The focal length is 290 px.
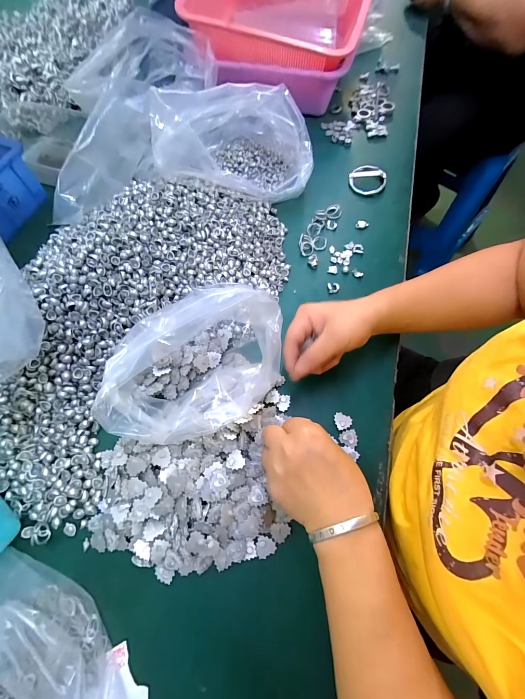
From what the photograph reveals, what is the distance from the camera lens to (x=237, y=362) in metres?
0.369

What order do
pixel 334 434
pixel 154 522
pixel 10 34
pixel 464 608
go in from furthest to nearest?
1. pixel 10 34
2. pixel 334 434
3. pixel 154 522
4. pixel 464 608

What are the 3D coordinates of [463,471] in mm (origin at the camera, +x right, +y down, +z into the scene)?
(151, 92, 221)

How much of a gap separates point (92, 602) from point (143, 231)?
41.5 cm

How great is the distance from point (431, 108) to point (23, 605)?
1.123 m

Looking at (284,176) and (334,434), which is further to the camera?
(284,176)

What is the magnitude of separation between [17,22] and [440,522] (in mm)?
1293

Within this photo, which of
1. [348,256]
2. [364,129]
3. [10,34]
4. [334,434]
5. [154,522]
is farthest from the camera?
[10,34]

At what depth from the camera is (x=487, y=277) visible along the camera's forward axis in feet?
1.030

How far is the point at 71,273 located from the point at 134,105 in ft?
1.127

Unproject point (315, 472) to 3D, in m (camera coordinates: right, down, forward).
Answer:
(0.043, 0.099, 0.238)

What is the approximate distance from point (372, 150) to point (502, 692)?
638 mm

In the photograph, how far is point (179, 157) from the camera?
16.89 inches

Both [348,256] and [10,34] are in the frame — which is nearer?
[348,256]

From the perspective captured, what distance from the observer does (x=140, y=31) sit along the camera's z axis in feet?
1.585

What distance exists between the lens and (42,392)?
337 millimetres

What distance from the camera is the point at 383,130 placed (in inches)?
20.38

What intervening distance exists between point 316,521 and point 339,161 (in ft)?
1.778

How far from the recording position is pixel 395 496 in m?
0.302

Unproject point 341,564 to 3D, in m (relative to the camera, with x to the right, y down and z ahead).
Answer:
(0.057, 0.155, 0.212)

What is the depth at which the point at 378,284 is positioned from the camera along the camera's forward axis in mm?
411

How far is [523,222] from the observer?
1.234 meters

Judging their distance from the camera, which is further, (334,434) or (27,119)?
(27,119)
